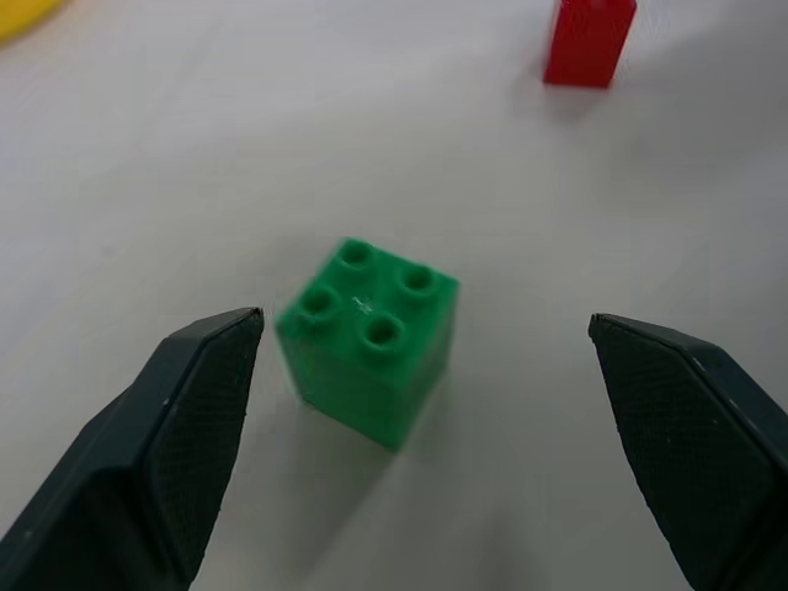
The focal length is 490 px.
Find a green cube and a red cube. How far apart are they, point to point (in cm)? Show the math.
Green cube: at (365, 335), depth: about 10.7 cm
Red cube: at (592, 27), depth: about 21.1 cm
Offset across the image: about 15.8 cm
Depth offset = 21.1 - 10.7 = 10.4 cm
Straight-line distance = sqrt(offset across the image^2 + depth offset^2) = sqrt(15.8^2 + 10.4^2) = 18.9 cm
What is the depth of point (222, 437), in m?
0.076
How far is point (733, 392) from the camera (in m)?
0.065
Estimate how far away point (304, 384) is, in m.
0.129
